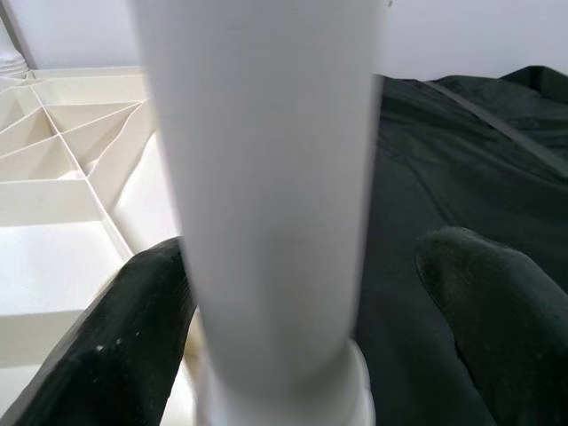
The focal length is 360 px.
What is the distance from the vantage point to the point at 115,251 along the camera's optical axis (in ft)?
0.725

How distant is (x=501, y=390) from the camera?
0.212 ft

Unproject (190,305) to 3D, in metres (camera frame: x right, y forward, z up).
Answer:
(-0.020, 0.077, -0.021)

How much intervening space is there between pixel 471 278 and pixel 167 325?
2.45 inches

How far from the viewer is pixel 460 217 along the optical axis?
10.55 inches

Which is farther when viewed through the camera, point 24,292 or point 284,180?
point 24,292

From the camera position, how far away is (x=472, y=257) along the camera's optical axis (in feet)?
0.251

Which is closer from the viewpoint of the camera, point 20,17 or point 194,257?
point 194,257

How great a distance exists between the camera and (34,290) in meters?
0.191

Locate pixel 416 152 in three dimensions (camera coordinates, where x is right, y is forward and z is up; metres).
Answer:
(0.137, 0.371, 0.058)

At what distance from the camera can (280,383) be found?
0.075 meters

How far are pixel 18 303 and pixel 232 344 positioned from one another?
16.6 cm

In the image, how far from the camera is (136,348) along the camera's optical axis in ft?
0.198

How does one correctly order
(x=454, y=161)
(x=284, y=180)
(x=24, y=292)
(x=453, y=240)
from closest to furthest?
(x=284, y=180)
(x=453, y=240)
(x=24, y=292)
(x=454, y=161)

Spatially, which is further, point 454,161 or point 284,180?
point 454,161

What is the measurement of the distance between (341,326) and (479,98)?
54.2cm

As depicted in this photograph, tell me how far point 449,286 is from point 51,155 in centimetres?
35.6

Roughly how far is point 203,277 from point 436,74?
0.533m

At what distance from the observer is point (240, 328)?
0.235 feet

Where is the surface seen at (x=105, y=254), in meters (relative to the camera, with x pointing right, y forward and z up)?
(-0.109, 0.218, -0.028)

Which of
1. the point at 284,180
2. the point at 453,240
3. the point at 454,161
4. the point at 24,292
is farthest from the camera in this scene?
the point at 454,161

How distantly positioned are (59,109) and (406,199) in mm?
378

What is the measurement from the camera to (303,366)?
0.074 metres
